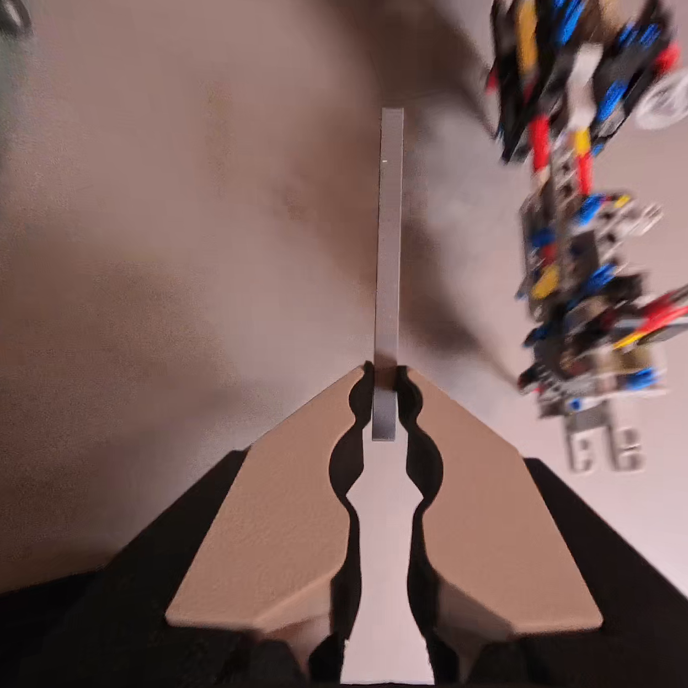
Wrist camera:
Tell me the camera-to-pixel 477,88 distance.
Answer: 10.8 inches
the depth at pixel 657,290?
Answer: 10.0 inches
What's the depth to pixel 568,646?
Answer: 2.0 inches
